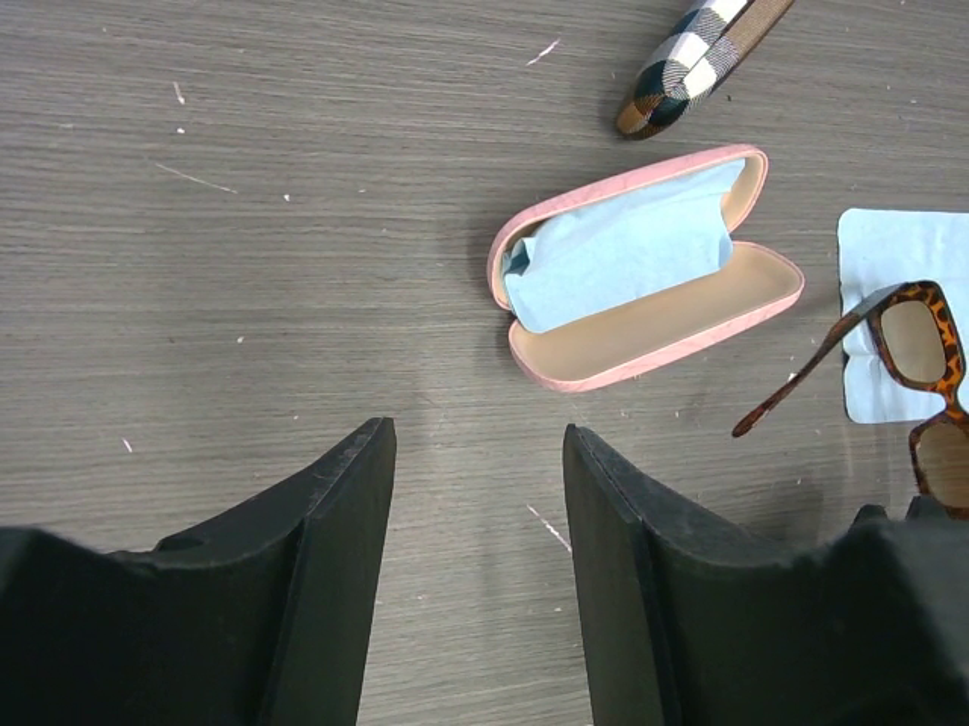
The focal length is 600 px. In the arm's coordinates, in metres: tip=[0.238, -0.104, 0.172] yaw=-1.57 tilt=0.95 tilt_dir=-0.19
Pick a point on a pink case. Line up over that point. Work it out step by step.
Pink case: pixel (610, 347)
Spot straight below the gripper: (399, 412)
Gap right in the picture ≈ 0.097 m
Gap up in the picture ≈ 0.034 m
Picture right, in the arm's axes = (cos(yaw), sin(yaw)) = (cos(-1.57), sin(-1.57)) = (0.001, -1.000)
Picture up, in the arm's axes = (-sin(yaw), cos(yaw)) = (1.000, 0.001)
Move = gap right × picture right + gap up × picture up = 0.097 × (0.001, -1.000) + 0.034 × (1.000, 0.001) = (0.034, -0.097) m
New position = tip + move = (0.238, -0.104) + (0.034, -0.097) = (0.272, -0.201) m
Length of the move = √(0.034² + (-0.097)²) = 0.103 m
Lined up already (within 0.02 m)? 0.103 ≥ 0.02, so no
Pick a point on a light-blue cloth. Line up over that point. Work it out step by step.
Light-blue cloth: pixel (624, 248)
Spot straight below the gripper: (399, 412)
Gap right in the picture ≈ 0.116 m
Gap up in the picture ≈ 0.088 m
Picture right, in the arm's axes = (cos(yaw), sin(yaw)) = (cos(-1.57), sin(-1.57)) = (0.001, -1.000)
Picture up, in the arm's axes = (-sin(yaw), cos(yaw)) = (1.000, 0.001)
Move = gap right × picture right + gap up × picture up = 0.116 × (0.001, -1.000) + 0.088 × (1.000, 0.001) = (0.088, -0.116) m
New position = tip + move = (0.238, -0.104) + (0.088, -0.116) = (0.326, -0.220) m
Length of the move = √(0.088² + (-0.116)²) = 0.146 m
Lined up already (within 0.02 m)? 0.146 ≥ 0.02, so no
